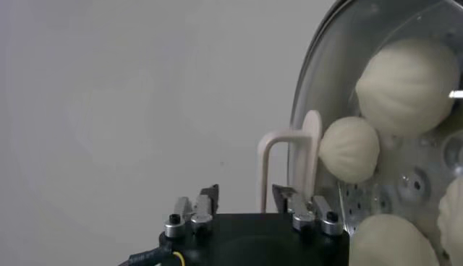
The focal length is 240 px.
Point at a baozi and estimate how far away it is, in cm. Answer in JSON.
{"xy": [409, 86], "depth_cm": 17.4}
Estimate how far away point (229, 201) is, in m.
0.557
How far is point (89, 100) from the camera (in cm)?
52.2
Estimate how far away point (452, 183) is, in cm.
13.2
